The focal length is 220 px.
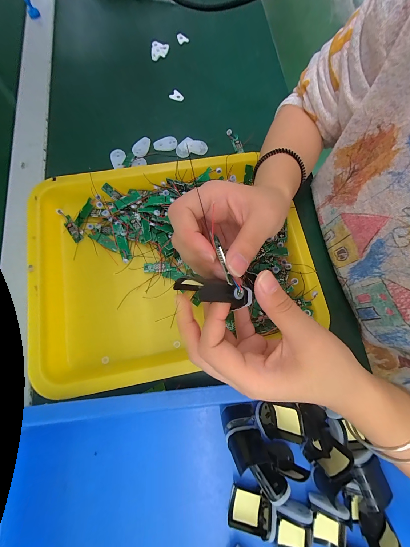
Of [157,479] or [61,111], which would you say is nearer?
[157,479]

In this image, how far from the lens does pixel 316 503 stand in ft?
0.708

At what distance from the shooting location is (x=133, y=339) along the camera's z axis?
0.886 ft

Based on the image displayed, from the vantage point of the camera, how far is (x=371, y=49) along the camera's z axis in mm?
177

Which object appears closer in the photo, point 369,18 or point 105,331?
point 369,18

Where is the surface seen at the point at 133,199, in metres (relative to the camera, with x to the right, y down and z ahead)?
(-0.094, -0.097, 0.284)

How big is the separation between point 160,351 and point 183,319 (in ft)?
0.426

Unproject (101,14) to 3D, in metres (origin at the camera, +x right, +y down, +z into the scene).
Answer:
(-0.203, -0.509, 0.428)

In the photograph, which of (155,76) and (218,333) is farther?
(155,76)

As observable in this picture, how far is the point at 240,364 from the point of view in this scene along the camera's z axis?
132 millimetres

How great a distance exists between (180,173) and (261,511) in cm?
39.4

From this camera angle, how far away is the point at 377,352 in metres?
0.289

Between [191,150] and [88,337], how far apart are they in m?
0.303

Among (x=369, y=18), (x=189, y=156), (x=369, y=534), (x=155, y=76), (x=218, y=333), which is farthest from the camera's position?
(x=155, y=76)

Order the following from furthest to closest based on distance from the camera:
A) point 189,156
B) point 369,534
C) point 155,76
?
1. point 155,76
2. point 189,156
3. point 369,534

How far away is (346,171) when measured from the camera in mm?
246

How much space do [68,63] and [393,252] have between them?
21.85 inches

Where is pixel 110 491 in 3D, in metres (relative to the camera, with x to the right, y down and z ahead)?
(-0.098, 0.225, 0.225)

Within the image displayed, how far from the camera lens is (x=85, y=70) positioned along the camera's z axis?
373 millimetres

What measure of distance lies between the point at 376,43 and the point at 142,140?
284mm

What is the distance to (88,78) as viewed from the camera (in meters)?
0.366

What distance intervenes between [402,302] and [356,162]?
0.489 ft

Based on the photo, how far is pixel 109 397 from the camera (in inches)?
8.49
